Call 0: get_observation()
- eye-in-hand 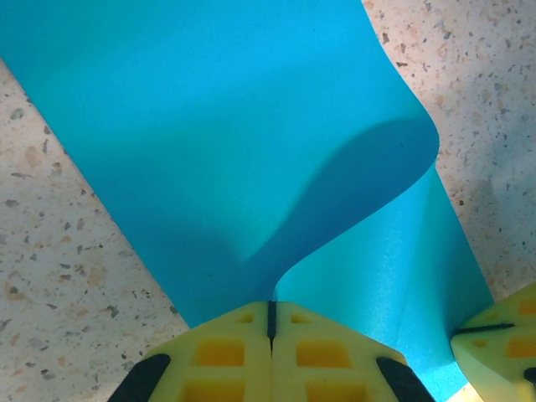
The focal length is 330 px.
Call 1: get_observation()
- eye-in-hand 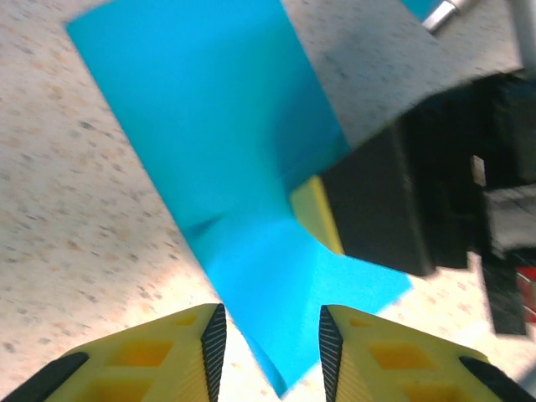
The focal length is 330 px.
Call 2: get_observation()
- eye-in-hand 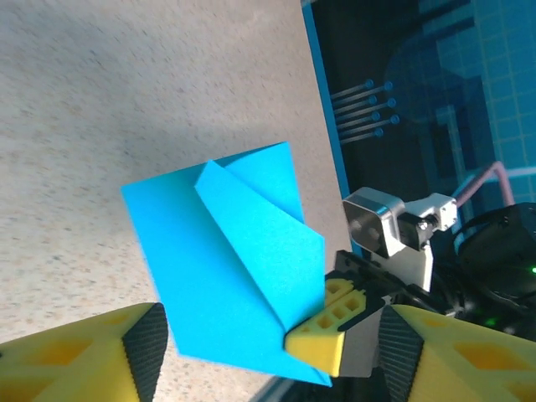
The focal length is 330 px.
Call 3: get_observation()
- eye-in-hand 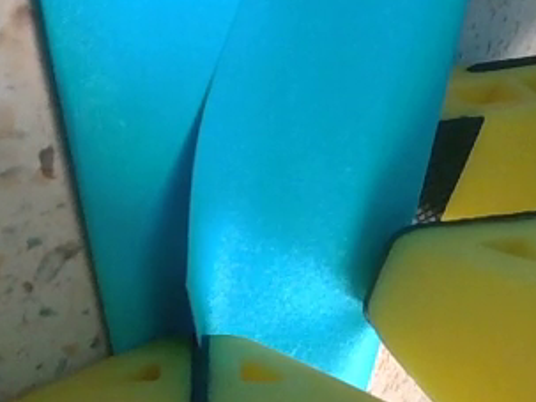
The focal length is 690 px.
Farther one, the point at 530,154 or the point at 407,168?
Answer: The point at 530,154.
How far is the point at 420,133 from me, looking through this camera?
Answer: About 4 in.
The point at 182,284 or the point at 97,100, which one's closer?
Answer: The point at 97,100.
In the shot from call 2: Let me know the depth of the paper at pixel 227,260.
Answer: About 7 in.
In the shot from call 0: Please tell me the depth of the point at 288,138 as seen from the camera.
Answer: About 4 in.
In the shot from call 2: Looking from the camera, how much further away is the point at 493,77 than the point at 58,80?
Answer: About 12 in.
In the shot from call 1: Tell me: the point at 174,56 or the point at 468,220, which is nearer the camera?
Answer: The point at 468,220.
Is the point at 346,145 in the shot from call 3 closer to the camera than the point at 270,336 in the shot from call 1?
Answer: Yep.
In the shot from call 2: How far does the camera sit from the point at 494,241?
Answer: About 9 in.
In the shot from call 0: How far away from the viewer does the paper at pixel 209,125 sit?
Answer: About 4 in.
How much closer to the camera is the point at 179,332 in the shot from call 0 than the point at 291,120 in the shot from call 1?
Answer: 3 in.
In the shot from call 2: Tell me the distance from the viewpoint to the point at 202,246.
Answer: About 7 in.
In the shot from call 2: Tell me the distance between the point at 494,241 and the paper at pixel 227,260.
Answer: About 8 in.
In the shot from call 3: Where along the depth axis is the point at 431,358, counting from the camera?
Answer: About 4 in.
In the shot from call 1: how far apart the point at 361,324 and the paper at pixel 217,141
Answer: About 4 in.
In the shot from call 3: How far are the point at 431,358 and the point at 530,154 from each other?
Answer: About 2 in.
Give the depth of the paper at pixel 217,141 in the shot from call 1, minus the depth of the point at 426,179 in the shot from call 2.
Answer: -21 in.
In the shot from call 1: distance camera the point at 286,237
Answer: About 7 in.
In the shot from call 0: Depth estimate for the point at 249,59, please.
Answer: About 4 in.
